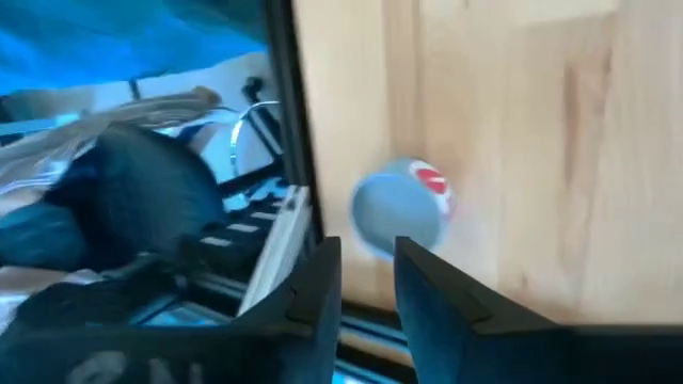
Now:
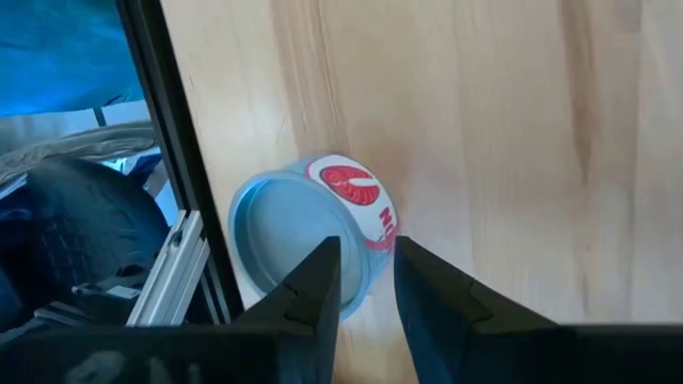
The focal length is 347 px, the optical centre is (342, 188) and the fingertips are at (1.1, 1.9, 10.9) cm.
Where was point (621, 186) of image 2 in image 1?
[586, 194]
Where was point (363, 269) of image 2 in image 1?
[439, 229]
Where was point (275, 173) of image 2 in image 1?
[387, 173]
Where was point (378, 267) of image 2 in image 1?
[445, 229]
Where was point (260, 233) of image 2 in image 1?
[368, 205]
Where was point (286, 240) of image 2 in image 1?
[387, 210]
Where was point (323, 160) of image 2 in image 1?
[415, 164]
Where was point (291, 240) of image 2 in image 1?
[389, 211]
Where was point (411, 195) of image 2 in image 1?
[465, 188]
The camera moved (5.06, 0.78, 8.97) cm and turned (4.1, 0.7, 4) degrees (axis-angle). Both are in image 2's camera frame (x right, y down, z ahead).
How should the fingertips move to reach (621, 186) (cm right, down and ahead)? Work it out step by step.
Match in image 1: (586, 194)
Lens distortion: small
Corrected for the turn = (586, 194) rotated by (-4.1, -0.7, -4) degrees = (581, 202)
Shift in x = 581 - 621 = -40 px
Pixels from centre = 581 - 342 = 239 px
Depth = (focal length * move right - pixels from centre * move ahead) / shift = (347 * 5.06 - 239 * 8.97) / (-40) = (1755.82 - 2143.83) / (-40) = -388.01 / (-40) = 9.7 cm
Right of the camera ~ 8.0 cm
Down from the camera ~ -0.1 cm
Offset = (right, down, depth) - fingertips = (8.0, -0.1, 9.7) - (1.1, 1.9, 10.9) = (6.9, -2.0, -1.2) cm
Would closing now pinch that exact spot? no
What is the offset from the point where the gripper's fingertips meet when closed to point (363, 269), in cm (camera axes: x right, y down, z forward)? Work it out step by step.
Match in image 1: (439, 229)
Lens distortion: small
Corrected for the turn = (439, 229) rotated by (-4.1, -0.7, -4) degrees = (439, 247)
Shift in x = 439 - 363 = 76 px
Pixels from centre = 439 - 342 = 97 px
Depth = (focal length * move right - pixels from centre * move ahead) / shift = (347 * 5.06 - 97 * 8.97) / 76 = (1755.82 - 870.09) / 76 = 885.73 / 76 = 11.7 cm
Right of the camera = (x - centre x) * depth / focal length = (363 - 342) * 11.7 / 347 = 0.7 cm
Down from the camera = (y - centre y) * depth / focal length = (269 - 188) * 11.7 / 347 = 2.7 cm
Offset = (right, down, depth) - fingertips = (0.7, 2.7, 11.7) - (1.1, 1.9, 10.9) = (-0.4, 0.8, 0.8) cm
Would closing now pinch that exact spot? maybe
